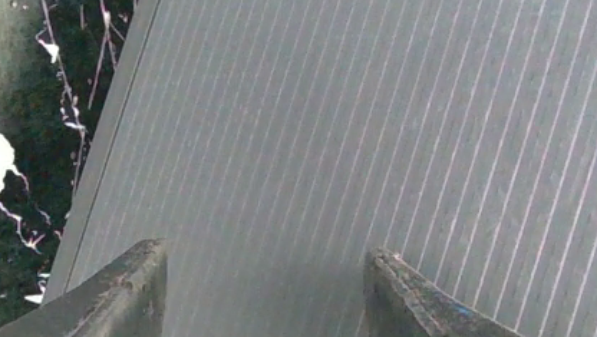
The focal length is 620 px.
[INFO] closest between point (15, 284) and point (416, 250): Point (416, 250)
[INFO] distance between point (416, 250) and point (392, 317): 47 mm
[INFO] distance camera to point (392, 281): 112 mm
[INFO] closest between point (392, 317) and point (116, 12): Point (392, 317)
